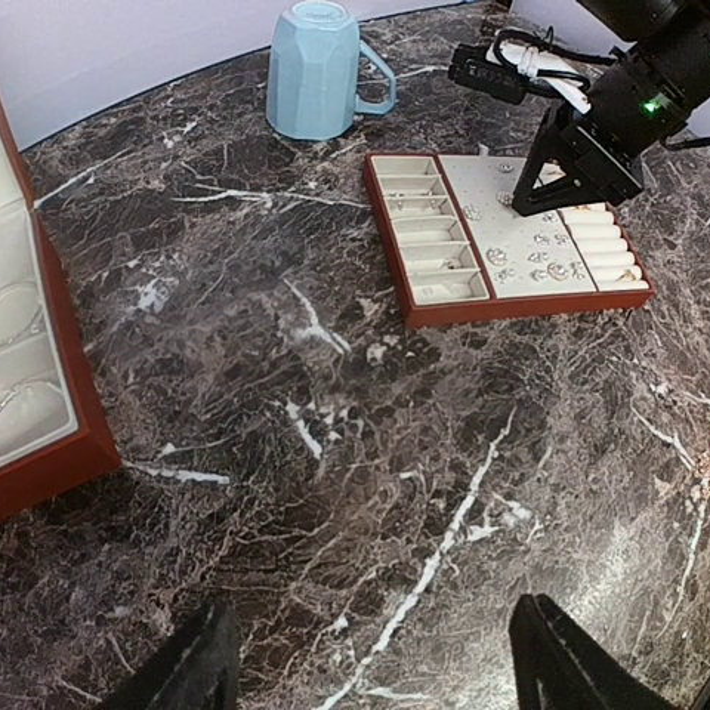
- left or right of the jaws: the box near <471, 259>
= right
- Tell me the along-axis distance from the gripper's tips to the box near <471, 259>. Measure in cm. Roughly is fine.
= 28
